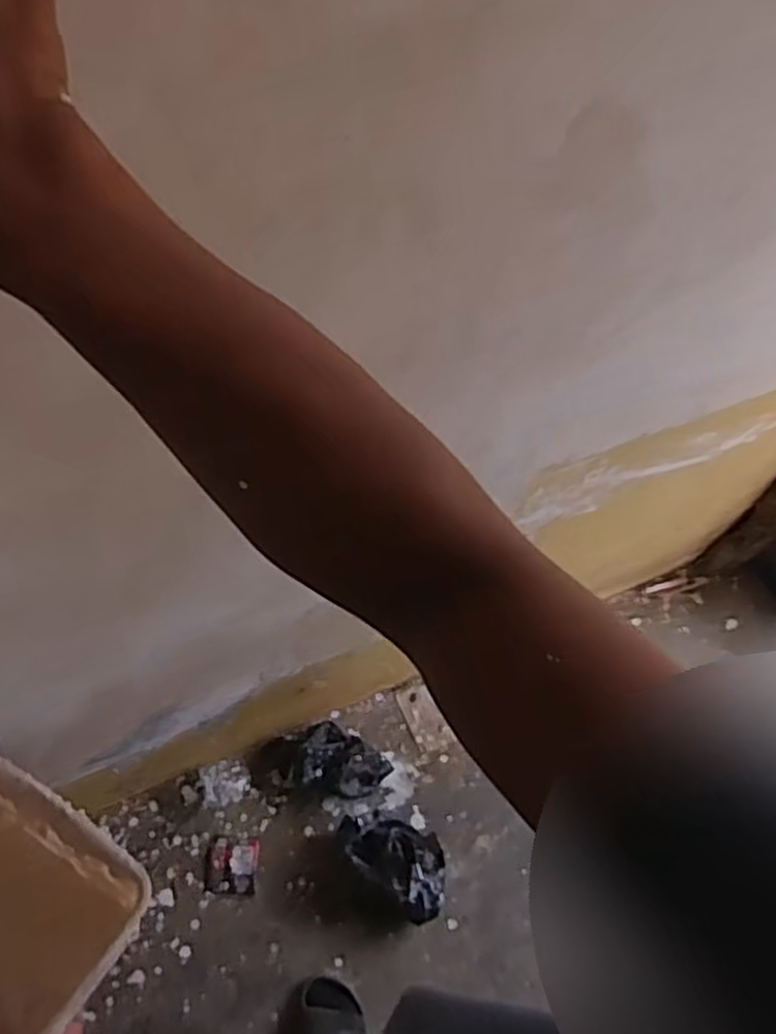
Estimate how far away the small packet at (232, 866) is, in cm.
134.8
